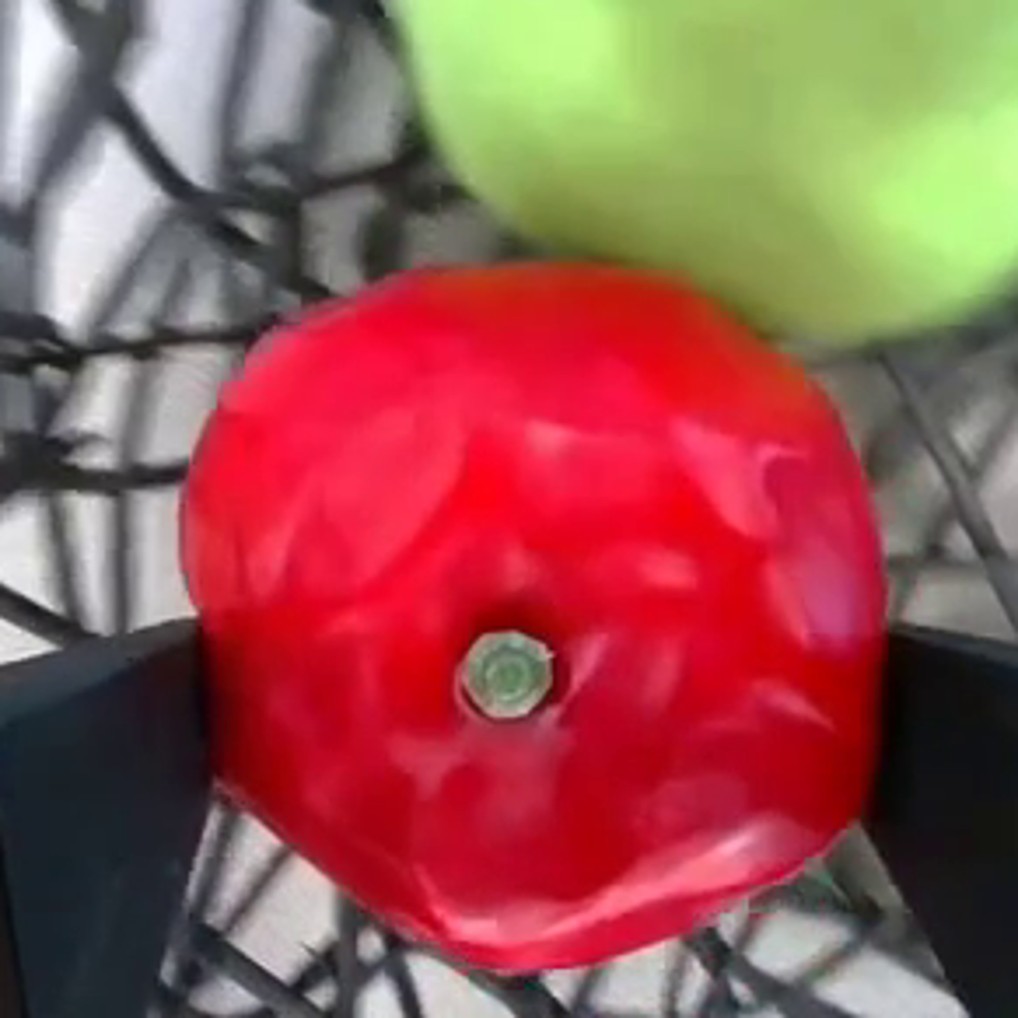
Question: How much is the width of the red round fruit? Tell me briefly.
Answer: Roughly 5.8 centimetres.

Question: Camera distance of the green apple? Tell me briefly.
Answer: Its depth is about 8.4 centimetres.

